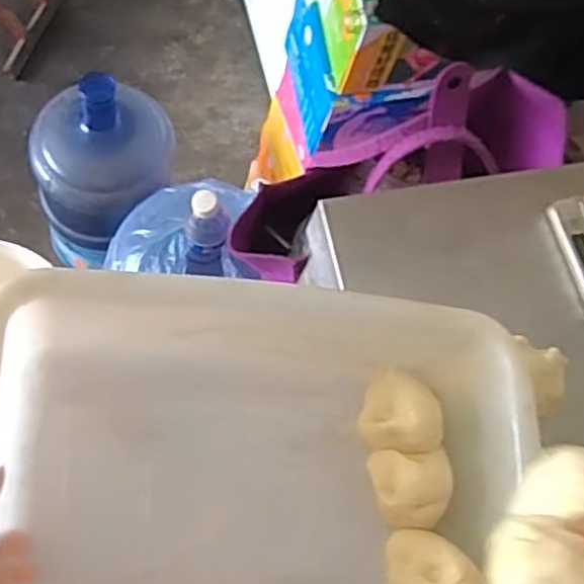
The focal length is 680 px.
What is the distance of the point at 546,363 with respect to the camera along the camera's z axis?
545mm

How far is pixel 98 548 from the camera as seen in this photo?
419 millimetres

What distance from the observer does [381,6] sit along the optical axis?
847mm

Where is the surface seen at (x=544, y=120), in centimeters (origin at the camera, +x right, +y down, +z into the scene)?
(26.5, -17.9, 86.6)

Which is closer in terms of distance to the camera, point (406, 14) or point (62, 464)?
point (62, 464)

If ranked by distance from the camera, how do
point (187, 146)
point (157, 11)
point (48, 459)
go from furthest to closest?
point (157, 11), point (187, 146), point (48, 459)

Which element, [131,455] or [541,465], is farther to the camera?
[131,455]

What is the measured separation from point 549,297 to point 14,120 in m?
1.24

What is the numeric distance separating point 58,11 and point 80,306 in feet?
4.73

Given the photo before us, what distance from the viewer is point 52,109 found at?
1.09 metres

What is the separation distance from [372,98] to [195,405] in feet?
1.98

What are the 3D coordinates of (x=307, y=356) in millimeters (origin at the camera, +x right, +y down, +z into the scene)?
(8, 48, 489)

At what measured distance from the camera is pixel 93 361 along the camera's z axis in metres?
0.43

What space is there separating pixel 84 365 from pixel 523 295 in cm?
36.6

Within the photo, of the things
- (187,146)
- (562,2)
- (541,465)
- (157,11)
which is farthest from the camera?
(157,11)

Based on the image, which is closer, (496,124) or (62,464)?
(62,464)

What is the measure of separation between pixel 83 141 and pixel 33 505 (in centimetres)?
77.9

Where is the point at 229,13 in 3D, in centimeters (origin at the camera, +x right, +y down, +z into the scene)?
(-16.5, -63.1, 169.2)

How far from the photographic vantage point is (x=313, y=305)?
1.555ft

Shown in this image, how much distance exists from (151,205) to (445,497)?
715 millimetres

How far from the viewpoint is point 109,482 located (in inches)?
17.10

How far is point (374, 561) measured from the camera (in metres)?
0.48

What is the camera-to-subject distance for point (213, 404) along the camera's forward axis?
1.559 ft
